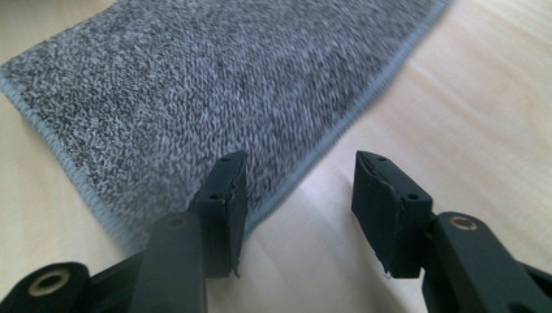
Say the depth of the cloth located at (x=195, y=98).
=> 4.9 inches
Identify the one closer to the camera: the point at (x=281, y=151) or the point at (x=211, y=217).
=> the point at (x=211, y=217)
What's the distance from my viewpoint to the point at (x=527, y=238)?
=> 4.0 inches
The point at (x=125, y=127): more than 2 inches from the lens or not?
=> yes
distance from the point at (x=281, y=151) to the cloth located at (x=195, y=98)?
=> 1.7 inches
How far away does the point at (x=413, y=197) sit from the point where this was shot?
=> 2.7 inches
How far does the point at (x=313, y=84) lie from the point of view of this shot?
=> 5.4 inches
What's the distance to the point at (x=538, y=145) from the camera position?
=> 4.6 inches
